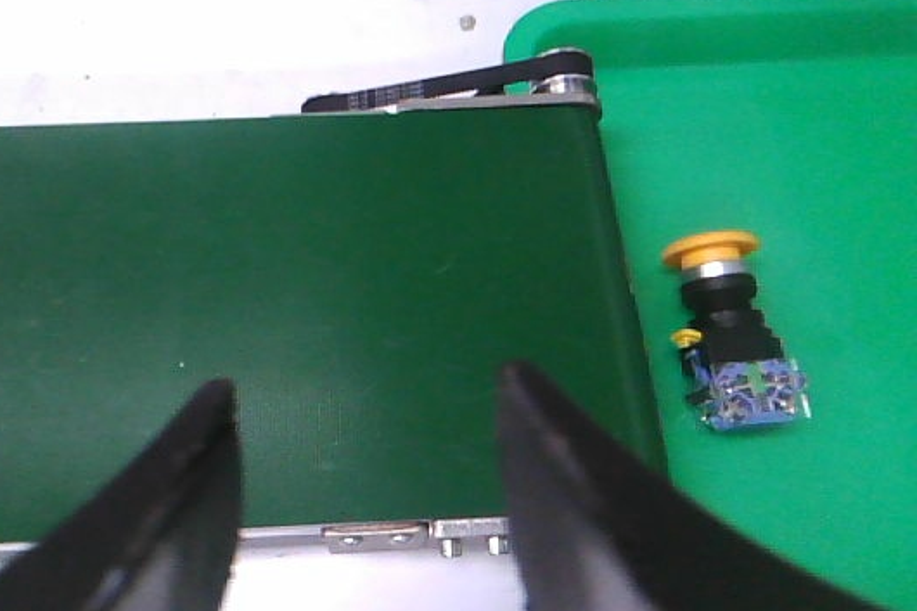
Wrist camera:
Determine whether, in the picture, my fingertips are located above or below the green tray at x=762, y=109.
The fingertips appear below the green tray at x=762, y=109 in the picture.
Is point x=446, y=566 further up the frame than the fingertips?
No.
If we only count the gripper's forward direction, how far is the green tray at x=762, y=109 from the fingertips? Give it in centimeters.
The green tray at x=762, y=109 is 29.9 centimeters ahead.
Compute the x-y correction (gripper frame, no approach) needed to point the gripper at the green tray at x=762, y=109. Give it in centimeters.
It's 18.6 centimeters right and 3.0 centimeters down in the gripper's frame.
